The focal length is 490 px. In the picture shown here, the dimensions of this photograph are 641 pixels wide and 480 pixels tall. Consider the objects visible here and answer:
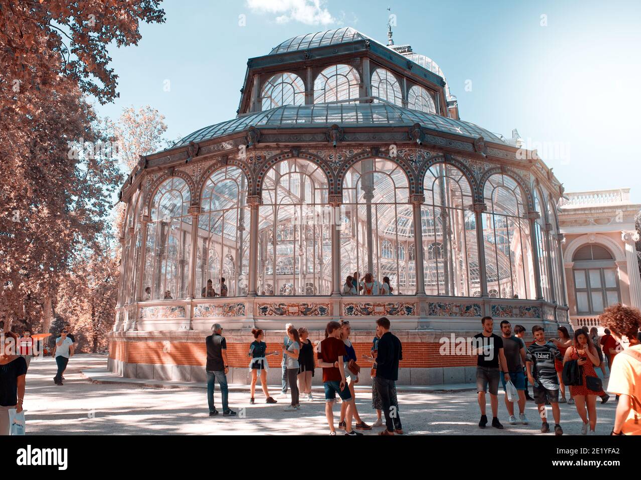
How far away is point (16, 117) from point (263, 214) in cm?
1040

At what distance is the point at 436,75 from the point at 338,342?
760 inches

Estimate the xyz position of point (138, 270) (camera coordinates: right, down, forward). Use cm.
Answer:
(-634, 106, 1711)

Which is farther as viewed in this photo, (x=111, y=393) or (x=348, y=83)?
(x=348, y=83)

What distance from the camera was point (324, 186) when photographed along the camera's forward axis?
21.4 m

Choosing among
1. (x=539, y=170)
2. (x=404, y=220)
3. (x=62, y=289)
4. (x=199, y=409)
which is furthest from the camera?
(x=62, y=289)

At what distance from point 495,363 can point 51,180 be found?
2128 cm

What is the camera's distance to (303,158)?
50.4 ft

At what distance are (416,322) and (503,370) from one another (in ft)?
20.4

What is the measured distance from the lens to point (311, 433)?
7.09 meters

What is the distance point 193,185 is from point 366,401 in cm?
914

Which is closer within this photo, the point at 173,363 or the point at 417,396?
the point at 417,396

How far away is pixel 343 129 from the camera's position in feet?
49.9

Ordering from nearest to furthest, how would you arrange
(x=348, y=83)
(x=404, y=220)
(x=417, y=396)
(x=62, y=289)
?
(x=417, y=396)
(x=348, y=83)
(x=404, y=220)
(x=62, y=289)

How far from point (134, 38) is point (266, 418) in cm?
767

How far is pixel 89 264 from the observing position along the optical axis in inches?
1439

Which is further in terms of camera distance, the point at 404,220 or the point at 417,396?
the point at 404,220

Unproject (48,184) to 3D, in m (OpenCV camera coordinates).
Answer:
(-12.24, -2.50, 22.15)

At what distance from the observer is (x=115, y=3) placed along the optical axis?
8039mm

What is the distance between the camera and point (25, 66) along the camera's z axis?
346 inches

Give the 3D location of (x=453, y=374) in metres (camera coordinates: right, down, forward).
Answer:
(3.69, 3.74, 13.74)

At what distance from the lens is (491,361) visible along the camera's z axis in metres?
7.63
